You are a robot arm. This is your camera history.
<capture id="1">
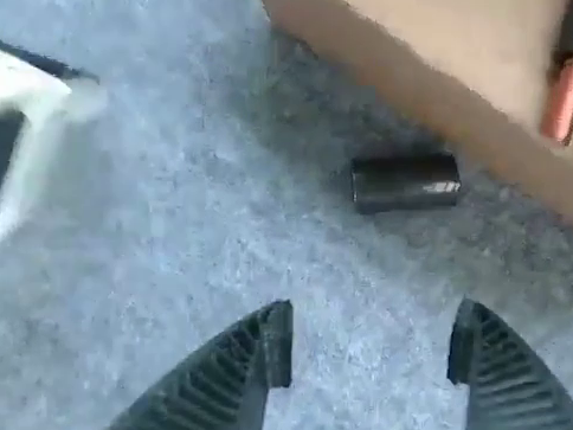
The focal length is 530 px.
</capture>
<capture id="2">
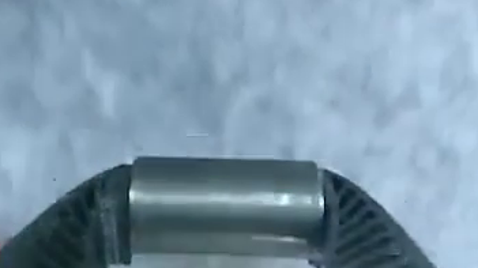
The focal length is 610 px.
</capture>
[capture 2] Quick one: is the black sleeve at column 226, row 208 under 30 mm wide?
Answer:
Yes
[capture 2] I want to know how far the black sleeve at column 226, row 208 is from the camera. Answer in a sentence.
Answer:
Its depth is about 110 mm.
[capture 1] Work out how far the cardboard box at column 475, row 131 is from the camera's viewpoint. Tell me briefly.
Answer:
Roughly 165 mm.
